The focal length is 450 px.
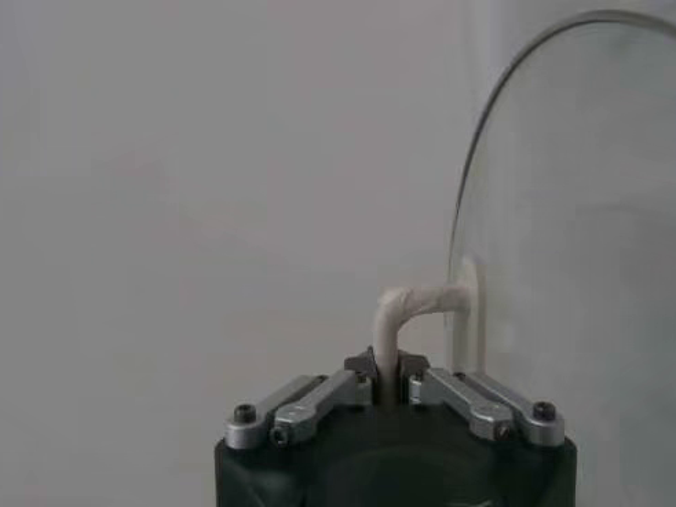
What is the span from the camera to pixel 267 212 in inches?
21.02

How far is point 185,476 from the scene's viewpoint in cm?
59.7

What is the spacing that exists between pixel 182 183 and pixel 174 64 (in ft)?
0.432

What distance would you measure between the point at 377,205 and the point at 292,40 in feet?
0.674

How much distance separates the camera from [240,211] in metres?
0.535

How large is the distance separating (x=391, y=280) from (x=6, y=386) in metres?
0.506

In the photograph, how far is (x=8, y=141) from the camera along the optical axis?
0.533 m

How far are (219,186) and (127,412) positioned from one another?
1.032 ft

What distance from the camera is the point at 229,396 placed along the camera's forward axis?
57.6 centimetres

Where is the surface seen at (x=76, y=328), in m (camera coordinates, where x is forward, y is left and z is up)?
(0.570, 0.322, -0.092)

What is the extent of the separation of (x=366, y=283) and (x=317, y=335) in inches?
3.51

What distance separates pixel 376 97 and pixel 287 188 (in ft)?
0.474

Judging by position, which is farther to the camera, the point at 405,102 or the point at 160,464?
the point at 160,464

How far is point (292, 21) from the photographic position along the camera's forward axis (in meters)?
0.498

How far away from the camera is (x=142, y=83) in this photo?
1.689ft

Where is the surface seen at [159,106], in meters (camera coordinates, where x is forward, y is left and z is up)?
(0.518, 0.201, 0.165)

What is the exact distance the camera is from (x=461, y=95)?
0.506 metres

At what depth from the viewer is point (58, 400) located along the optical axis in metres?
0.587

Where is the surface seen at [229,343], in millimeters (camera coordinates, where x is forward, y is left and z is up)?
(564, 133, -111)

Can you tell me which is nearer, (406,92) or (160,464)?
(406,92)
